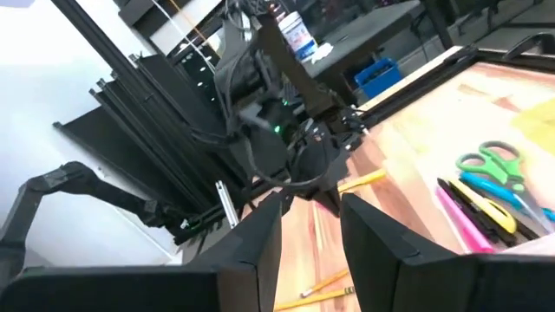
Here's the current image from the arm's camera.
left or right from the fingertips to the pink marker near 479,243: Right
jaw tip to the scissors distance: 38 cm
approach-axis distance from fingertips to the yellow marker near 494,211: 19 cm
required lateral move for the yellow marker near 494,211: Right
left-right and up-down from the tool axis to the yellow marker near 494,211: 24 cm right; 12 cm down
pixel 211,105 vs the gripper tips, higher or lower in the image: Higher
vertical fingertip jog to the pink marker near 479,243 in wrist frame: 15 cm down
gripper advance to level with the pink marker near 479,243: 17 cm
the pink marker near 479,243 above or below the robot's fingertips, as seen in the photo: Below
